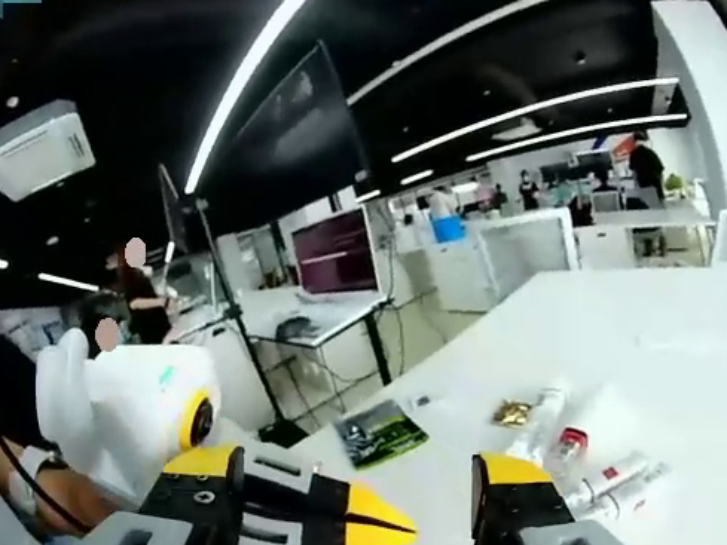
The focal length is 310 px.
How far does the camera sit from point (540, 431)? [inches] 13.2 inches
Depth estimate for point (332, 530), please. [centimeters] 11.6 centimeters
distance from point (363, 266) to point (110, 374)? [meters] 0.728 meters
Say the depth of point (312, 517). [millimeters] 120 millimeters
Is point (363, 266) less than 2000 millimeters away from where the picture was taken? Yep
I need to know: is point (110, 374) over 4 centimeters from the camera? Yep
